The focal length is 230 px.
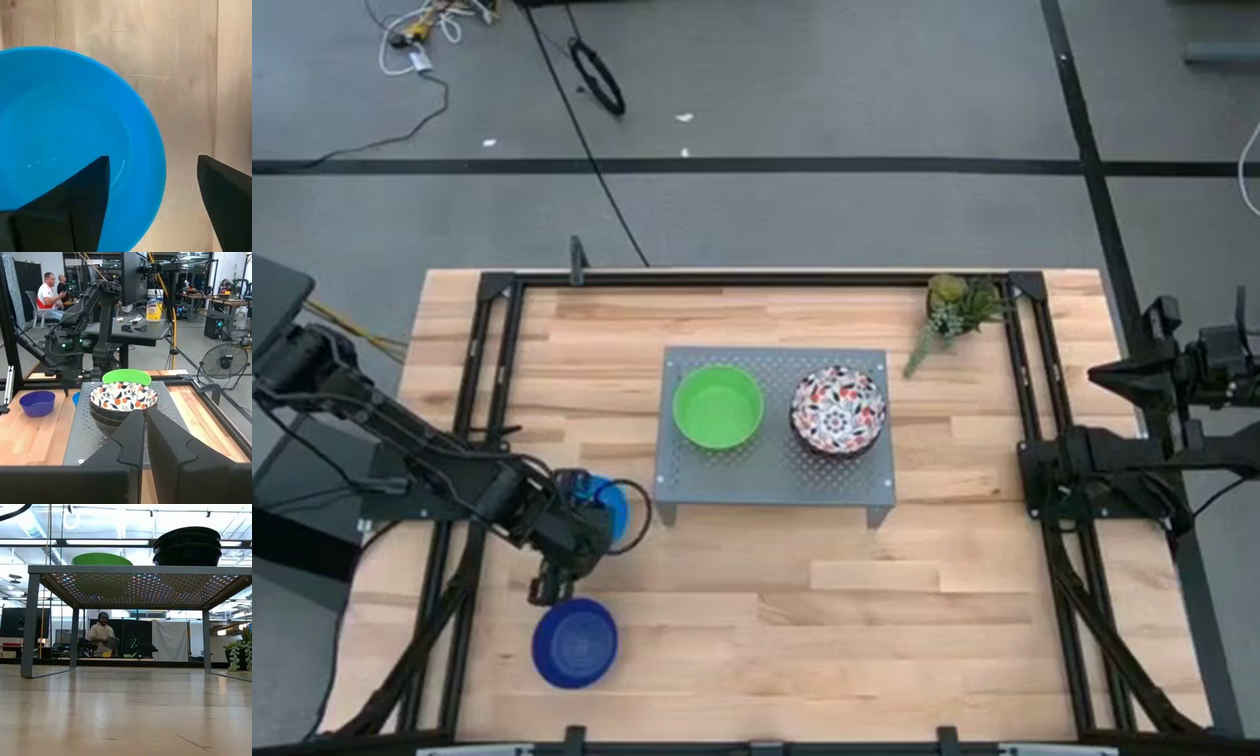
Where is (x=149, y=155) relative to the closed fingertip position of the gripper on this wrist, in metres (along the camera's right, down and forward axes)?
(-0.001, -0.004, 0.017)

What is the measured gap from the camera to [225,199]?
78mm

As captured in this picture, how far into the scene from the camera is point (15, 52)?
100 mm

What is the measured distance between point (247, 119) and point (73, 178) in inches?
5.08

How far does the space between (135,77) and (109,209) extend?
86 millimetres

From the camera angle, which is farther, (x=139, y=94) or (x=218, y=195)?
(x=139, y=94)

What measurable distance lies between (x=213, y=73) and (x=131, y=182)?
9.0cm

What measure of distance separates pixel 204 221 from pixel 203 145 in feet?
0.187

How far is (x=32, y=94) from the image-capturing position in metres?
0.144

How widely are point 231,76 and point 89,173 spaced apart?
0.119 m

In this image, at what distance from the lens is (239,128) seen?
154 mm

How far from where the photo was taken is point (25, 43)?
147mm

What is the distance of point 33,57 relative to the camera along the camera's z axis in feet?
0.346

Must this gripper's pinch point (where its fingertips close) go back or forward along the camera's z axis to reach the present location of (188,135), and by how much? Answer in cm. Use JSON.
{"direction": "forward", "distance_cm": 4.6}

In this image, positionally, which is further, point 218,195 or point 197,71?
point 197,71

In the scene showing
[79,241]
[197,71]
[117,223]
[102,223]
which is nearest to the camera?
[79,241]

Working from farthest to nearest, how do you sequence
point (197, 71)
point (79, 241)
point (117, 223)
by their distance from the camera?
point (197, 71), point (117, 223), point (79, 241)

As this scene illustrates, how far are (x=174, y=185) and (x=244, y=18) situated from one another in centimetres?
12.1

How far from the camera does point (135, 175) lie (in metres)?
0.140

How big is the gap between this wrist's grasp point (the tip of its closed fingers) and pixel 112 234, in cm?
4.7

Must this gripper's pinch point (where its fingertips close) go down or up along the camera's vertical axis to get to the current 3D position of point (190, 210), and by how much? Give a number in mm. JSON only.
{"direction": "down", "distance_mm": 42}

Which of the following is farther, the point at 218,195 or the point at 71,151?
the point at 71,151

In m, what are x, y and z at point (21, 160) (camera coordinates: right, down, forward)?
(-0.070, 0.023, 0.153)

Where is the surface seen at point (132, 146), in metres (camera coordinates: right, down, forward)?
(0.004, 0.013, 0.147)

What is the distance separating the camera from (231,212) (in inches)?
2.95

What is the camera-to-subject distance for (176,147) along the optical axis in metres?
0.156

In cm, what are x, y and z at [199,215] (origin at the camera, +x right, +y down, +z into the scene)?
(5.4, 6.6, 16.3)
